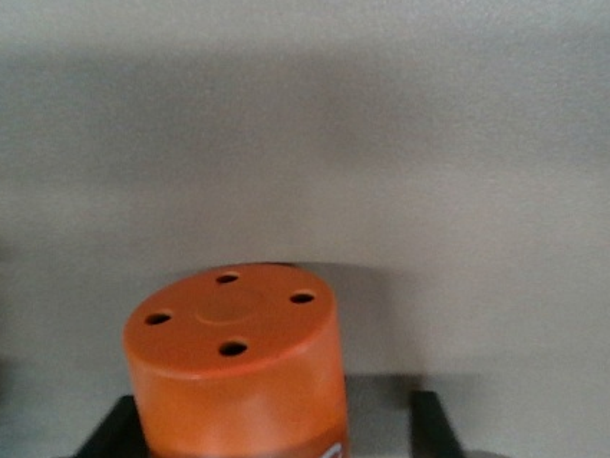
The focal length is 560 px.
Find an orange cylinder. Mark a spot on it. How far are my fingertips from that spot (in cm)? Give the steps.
Where the fingertips would meet: pixel (281, 414), depth: about 16.4 cm
Orange cylinder: pixel (233, 349), depth: about 10.9 cm
Ahead = object depth - fingertip depth = 10.9 - 16.4 = -5.5 cm
Right of the fingertips: about -0.6 cm
Down from the fingertips: about -3.4 cm
Total distance = sqrt(ahead^2 + right^2 + down^2) = sqrt((-5.5)^2 + (-0.6)^2 + (-3.4)^2) = 6.5 cm
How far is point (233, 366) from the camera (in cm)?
10.2
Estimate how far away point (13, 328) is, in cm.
14.6
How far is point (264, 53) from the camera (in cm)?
12.1
